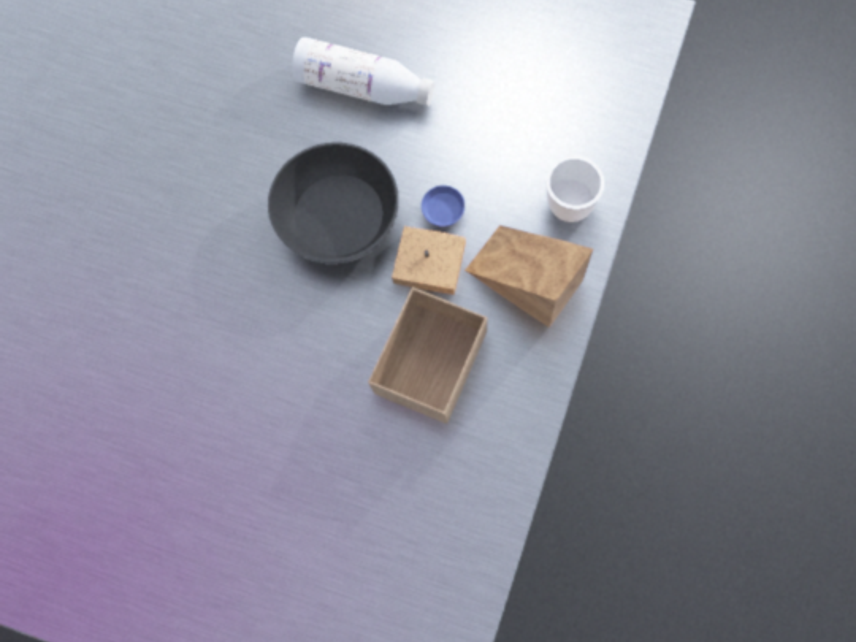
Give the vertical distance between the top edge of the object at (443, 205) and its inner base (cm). 1
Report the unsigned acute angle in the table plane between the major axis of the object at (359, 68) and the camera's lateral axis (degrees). 17
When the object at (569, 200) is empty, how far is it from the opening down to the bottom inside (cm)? 5
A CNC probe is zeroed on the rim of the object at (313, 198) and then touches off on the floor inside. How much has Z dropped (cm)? 4
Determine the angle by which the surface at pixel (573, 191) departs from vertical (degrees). 90
